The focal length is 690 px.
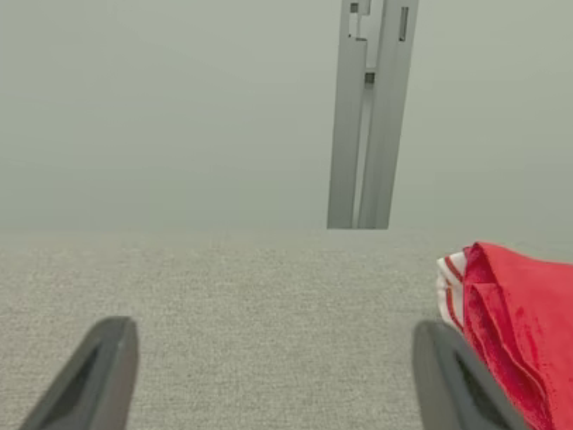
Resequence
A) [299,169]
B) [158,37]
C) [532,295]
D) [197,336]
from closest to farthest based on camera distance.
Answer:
[532,295] < [197,336] < [158,37] < [299,169]

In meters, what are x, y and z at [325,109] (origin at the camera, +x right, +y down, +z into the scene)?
(0.046, -0.120, 0.816)

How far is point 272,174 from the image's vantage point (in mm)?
838

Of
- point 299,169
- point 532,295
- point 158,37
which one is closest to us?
point 532,295

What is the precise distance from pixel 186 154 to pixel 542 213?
0.45 meters

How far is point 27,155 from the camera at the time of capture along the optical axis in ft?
2.61

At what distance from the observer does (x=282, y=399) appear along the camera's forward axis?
0.31 meters

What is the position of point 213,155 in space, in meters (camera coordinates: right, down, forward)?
(-0.086, -0.069, 0.820)

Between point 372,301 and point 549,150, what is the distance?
1.753ft

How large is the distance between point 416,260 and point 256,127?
1.275 ft

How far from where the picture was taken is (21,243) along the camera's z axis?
0.48m

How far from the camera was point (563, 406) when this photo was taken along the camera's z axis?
27.8cm

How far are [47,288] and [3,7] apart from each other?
0.45 meters

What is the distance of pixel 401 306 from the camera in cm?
40.2

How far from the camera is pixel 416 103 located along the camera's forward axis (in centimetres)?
81.6

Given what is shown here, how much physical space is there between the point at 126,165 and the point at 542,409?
0.62 metres

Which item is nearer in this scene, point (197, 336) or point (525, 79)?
point (197, 336)

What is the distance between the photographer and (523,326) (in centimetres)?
31.3

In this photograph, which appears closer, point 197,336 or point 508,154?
point 197,336

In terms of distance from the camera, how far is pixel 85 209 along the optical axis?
2.715 feet

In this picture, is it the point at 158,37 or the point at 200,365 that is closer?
the point at 200,365

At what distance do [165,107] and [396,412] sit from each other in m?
0.56

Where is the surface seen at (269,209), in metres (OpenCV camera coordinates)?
(-0.020, -0.007, 0.854)
